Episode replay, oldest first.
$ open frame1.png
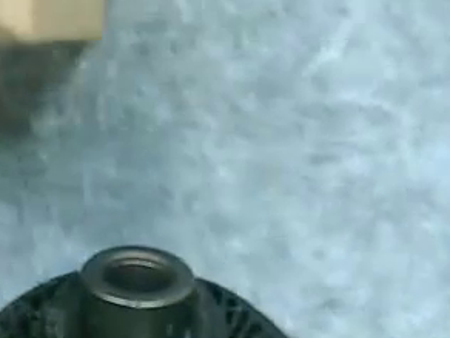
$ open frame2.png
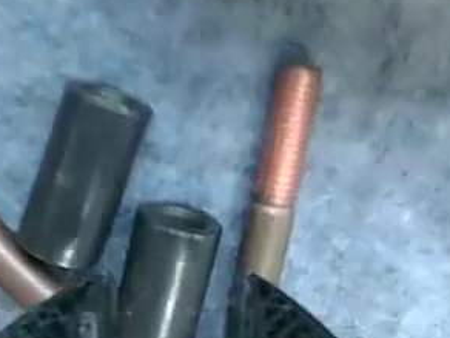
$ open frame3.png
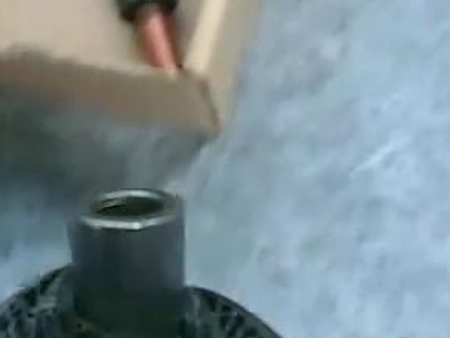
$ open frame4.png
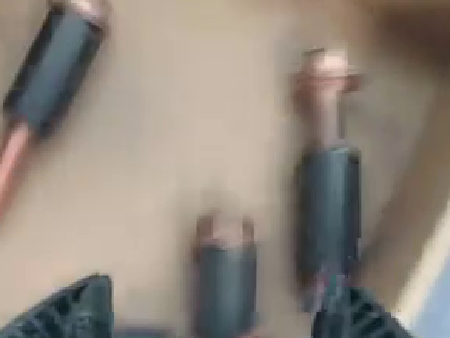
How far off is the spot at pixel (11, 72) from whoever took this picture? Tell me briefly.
Close to 213 mm.
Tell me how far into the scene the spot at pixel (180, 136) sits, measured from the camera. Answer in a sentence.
The depth is 214 mm.
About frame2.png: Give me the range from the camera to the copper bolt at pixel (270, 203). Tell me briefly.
Roughly 142 mm from the viewpoint.
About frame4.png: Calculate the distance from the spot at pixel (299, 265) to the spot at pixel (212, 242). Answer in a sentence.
It's about 29 mm.
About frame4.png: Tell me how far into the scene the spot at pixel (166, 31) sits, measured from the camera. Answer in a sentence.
Its depth is about 219 mm.
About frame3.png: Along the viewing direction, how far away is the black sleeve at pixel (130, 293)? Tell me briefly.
Approximately 107 mm.
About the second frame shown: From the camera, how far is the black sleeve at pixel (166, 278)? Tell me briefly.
Maybe 137 mm.
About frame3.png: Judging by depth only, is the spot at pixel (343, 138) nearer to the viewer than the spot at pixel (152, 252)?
No
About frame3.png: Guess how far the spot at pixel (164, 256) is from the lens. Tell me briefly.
Estimated at 107 mm.
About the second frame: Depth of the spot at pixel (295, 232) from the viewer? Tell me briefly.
Roughly 152 mm.
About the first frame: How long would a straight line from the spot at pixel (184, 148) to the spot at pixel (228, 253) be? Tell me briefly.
About 24 mm.
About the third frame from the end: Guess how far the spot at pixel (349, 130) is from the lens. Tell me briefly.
Estimated at 148 mm.
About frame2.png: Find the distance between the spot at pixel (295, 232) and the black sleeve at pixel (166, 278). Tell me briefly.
Around 32 mm, point to point.
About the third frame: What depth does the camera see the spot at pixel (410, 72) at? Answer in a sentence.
The camera is 199 mm from the spot at pixel (410, 72).
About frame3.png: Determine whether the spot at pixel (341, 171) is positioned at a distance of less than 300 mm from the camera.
Yes
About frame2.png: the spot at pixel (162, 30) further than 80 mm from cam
Yes
